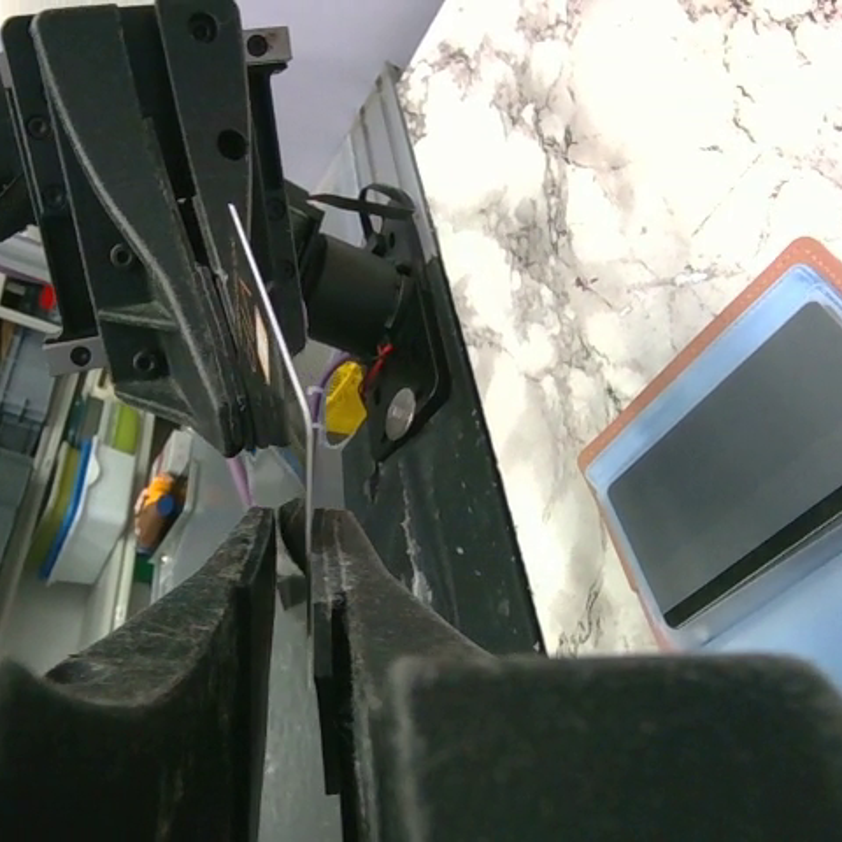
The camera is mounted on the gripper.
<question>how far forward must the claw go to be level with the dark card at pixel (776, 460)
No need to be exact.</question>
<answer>Looks like 4 cm.</answer>
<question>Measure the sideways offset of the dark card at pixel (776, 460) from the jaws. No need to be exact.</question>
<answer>13 cm to the right, roughly.</answer>
